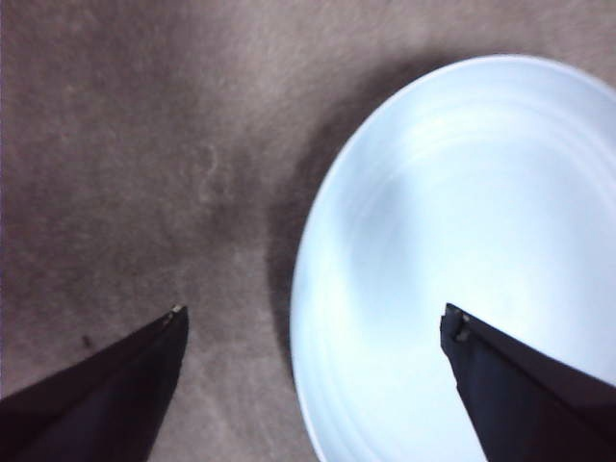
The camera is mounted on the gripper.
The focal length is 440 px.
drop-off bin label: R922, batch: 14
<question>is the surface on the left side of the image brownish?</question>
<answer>Yes, brownish</answer>
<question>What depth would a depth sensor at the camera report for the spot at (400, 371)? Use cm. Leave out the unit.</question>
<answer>18.0</answer>
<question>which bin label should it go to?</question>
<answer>R922</answer>
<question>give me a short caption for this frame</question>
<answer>Pale dish near dark gripper tips</answer>
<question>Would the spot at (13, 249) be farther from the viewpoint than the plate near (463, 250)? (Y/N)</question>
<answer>N</answer>
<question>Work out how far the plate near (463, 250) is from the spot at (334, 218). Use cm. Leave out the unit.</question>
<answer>6.1</answer>
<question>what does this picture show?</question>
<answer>A smooth, pale bluish-white round dish sits on a mottled brown surface, with two dark, blurry gripper fingers at the bottom edge.</answer>
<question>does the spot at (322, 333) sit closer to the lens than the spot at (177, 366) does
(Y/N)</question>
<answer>N</answer>
